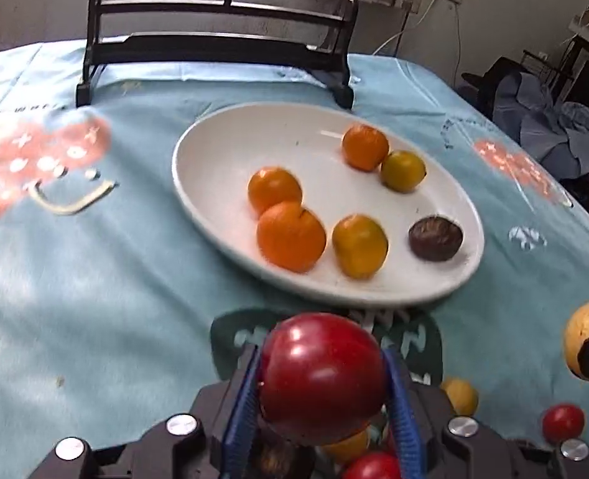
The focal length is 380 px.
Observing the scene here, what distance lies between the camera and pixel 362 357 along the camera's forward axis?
0.317 ft

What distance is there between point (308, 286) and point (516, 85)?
1.219m

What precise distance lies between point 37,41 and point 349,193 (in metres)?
1.045

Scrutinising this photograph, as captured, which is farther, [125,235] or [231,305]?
[125,235]

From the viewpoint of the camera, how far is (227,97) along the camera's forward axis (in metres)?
0.423

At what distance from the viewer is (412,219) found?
329 mm

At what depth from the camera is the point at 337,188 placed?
33.6 cm

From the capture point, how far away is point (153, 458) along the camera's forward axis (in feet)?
0.203

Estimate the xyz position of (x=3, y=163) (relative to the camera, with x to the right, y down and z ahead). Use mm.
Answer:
(-259, -70, 261)

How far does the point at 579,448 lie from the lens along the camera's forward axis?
0.179 feet

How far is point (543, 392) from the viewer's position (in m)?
0.214

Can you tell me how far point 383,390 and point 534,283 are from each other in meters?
0.283

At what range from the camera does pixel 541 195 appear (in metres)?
0.424

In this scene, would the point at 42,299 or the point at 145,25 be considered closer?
the point at 42,299

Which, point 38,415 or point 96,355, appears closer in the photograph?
point 38,415

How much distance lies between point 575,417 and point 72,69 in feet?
2.196

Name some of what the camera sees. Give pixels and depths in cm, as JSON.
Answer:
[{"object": "white plate", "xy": [221, 135], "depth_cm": 32.8}, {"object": "light blue cloth", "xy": [9, 266], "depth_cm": 20.1}, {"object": "red apple", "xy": [321, 374], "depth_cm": 9.1}, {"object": "dark brown fruit", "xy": [436, 237], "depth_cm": 27.7}]

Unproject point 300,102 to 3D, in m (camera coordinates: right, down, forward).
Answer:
(0.006, -0.178, 0.475)
